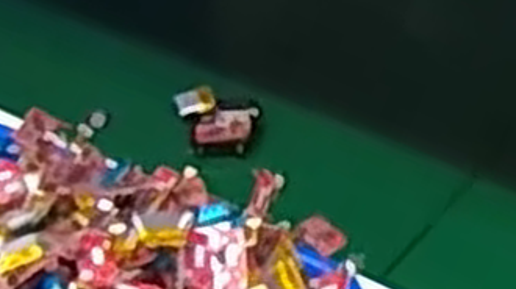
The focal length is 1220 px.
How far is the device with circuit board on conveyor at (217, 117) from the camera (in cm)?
71.0
